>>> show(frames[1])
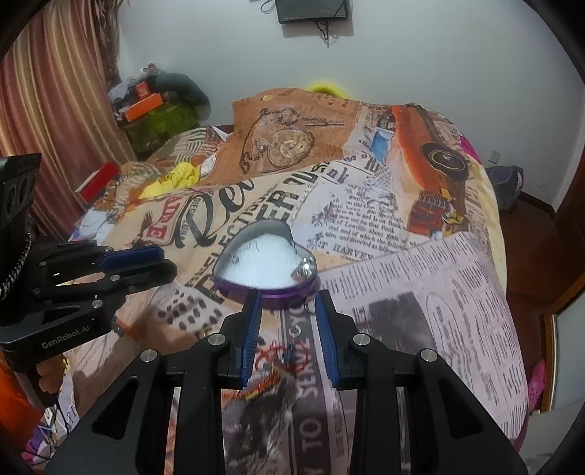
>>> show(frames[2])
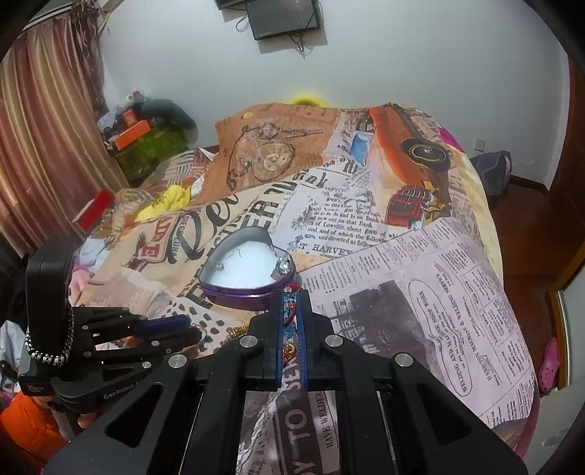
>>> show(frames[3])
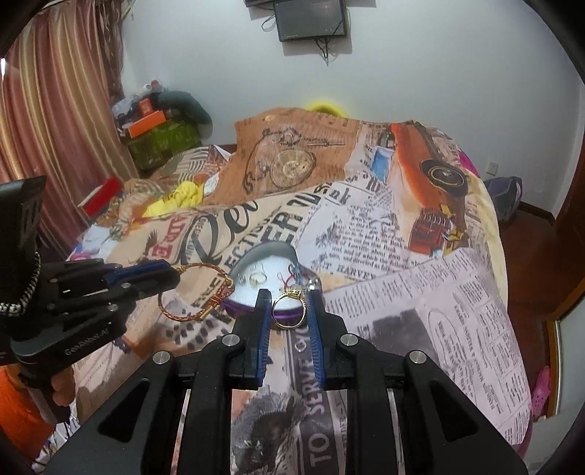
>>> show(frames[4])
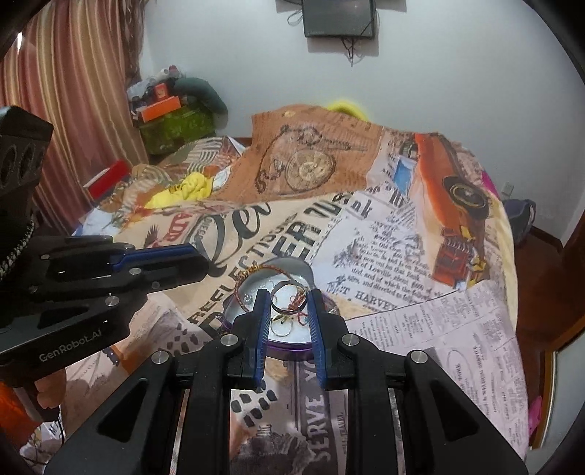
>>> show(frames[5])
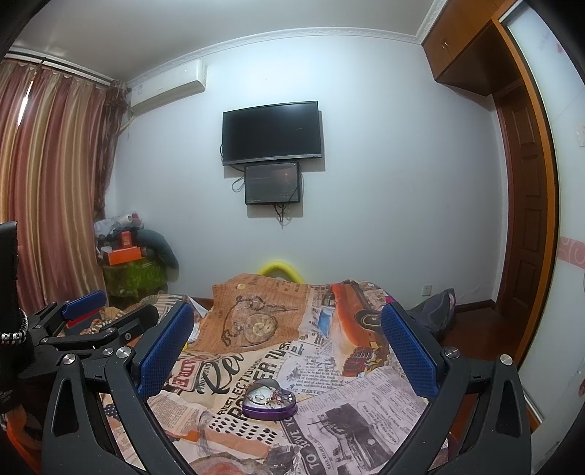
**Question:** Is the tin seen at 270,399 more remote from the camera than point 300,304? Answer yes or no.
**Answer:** No

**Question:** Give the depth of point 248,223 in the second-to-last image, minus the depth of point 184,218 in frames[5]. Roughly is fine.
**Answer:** -1410 millimetres

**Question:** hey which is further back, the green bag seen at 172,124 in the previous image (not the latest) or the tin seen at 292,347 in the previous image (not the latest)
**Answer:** The green bag

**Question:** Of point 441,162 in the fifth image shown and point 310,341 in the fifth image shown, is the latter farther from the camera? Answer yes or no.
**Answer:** No

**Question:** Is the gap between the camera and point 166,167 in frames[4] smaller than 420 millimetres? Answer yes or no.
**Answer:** No

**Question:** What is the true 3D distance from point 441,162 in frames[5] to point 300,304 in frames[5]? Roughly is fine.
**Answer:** 1529 millimetres

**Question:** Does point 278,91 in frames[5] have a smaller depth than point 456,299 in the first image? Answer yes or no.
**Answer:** No

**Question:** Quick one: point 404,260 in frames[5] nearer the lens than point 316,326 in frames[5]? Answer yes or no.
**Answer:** No

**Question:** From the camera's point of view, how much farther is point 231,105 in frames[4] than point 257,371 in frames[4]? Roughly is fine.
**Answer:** 1381 millimetres

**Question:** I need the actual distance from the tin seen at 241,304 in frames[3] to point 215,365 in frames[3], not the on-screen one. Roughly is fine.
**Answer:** 143 millimetres

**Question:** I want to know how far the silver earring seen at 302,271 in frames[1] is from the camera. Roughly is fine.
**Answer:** 213 millimetres

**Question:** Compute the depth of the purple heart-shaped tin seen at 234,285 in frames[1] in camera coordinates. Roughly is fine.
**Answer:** 201 millimetres

